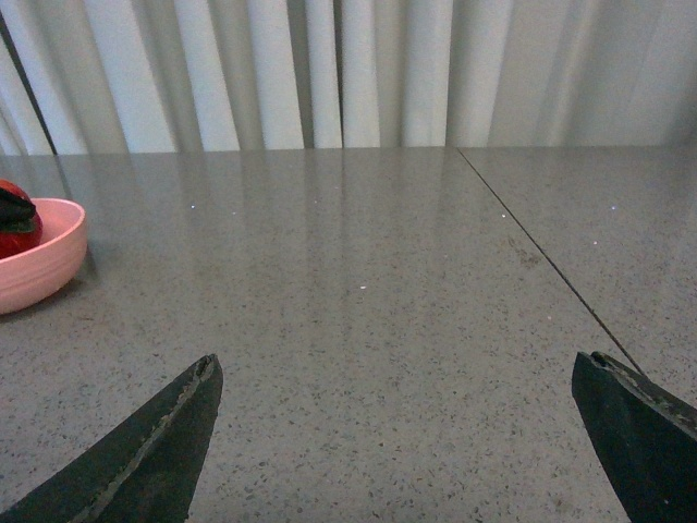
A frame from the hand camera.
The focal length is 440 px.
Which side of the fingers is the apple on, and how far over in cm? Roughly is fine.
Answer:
Laterally, the apple lies away from the gripper tips by 26 centimeters left.
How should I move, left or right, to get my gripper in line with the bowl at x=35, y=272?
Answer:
To grasp the bowl, the jaws have to slide left.
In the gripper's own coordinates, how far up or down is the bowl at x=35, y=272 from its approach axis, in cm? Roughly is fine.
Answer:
The up/down move of the end effector in its own frame that lines it up with the bowl at x=35, y=272 is 9 centimeters down.
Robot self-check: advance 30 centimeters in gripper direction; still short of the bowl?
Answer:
no
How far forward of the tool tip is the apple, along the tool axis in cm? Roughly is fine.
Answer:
For the fingertips to be even with the apple, the arm must advance 22 centimeters.
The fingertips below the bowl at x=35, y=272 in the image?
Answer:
Yes.
